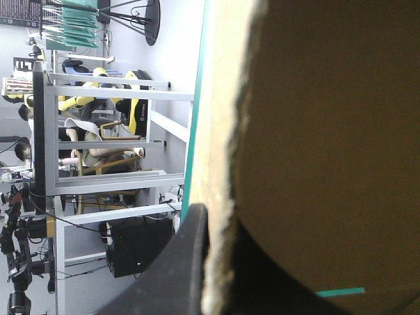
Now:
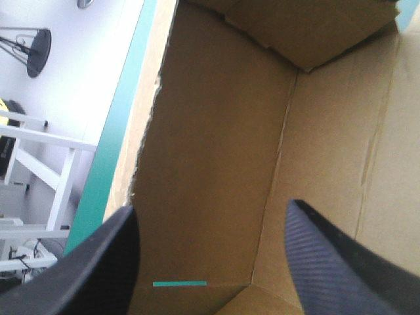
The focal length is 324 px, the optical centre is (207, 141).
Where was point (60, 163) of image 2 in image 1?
[185, 117]
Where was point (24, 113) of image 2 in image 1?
[151, 78]
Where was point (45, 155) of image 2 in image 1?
[173, 113]
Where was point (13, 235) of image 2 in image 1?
[161, 183]
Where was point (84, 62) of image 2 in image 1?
[190, 14]
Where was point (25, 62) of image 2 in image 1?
[142, 32]
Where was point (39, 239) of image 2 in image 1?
[180, 186]
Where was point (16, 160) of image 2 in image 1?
[151, 121]
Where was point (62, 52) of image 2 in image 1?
[170, 11]
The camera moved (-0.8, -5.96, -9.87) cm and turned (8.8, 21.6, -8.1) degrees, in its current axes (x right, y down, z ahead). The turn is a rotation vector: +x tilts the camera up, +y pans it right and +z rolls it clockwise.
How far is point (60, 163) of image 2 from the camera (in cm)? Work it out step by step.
In image 1: (185, 117)
Lens distortion: small
With the camera's turn undone = (185, 117) rotated by (-8.8, -21.6, 8.1) degrees = (53, 155)
Disparity in y = 155 - 163 = -8 px, too small to triangulate
Depth ≈ 250.7 cm
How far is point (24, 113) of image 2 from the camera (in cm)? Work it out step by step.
In image 1: (151, 78)
Lens distortion: small
With the camera's turn undone = (151, 78) rotated by (-8.8, -21.6, 8.1) degrees = (20, 106)
Disparity in y = 106 - 113 = -7 px, too small to triangulate
Depth ≈ 324.8 cm
